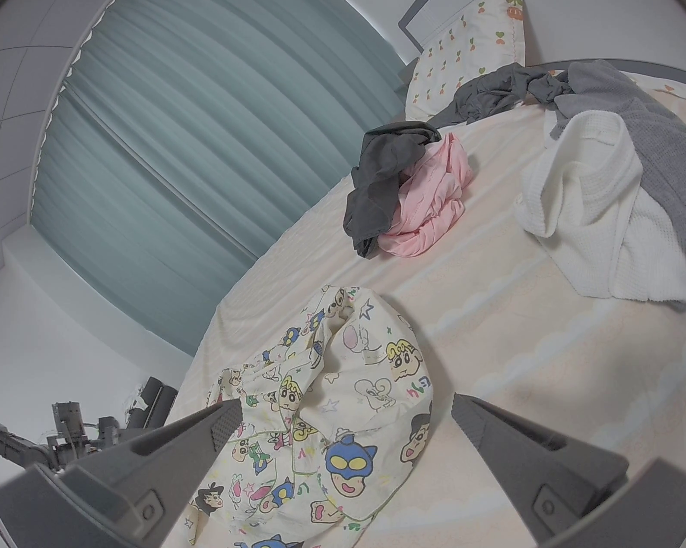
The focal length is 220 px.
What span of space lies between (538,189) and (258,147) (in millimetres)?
1517

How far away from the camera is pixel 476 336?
17.2 centimetres

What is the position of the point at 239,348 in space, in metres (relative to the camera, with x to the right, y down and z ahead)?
(-0.291, 0.206, 0.572)

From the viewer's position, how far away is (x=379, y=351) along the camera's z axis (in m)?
0.22

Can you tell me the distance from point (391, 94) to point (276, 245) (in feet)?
4.02

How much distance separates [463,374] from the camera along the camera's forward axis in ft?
0.52

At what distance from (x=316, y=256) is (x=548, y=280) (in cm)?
51.2

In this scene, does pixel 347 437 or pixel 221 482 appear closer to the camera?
pixel 347 437

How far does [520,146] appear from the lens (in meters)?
0.28

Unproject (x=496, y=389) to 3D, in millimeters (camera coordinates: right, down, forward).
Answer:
(114, 83, 132)

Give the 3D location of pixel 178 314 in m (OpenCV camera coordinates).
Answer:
(-1.663, 0.387, 1.916)

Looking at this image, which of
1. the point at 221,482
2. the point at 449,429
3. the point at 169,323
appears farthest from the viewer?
the point at 169,323

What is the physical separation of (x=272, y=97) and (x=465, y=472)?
1.66m

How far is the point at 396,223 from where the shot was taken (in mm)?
305

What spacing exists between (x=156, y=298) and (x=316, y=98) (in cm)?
219.7

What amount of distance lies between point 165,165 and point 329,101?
1184 millimetres

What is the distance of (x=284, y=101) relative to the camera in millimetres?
1147

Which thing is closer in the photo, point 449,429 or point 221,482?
point 449,429

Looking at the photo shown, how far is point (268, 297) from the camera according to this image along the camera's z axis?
67.1cm

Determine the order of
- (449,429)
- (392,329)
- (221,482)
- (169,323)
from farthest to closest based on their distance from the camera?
(169,323), (221,482), (392,329), (449,429)

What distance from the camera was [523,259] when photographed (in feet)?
0.59

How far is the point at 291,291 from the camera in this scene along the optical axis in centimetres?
55.6

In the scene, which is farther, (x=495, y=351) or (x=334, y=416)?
(x=334, y=416)
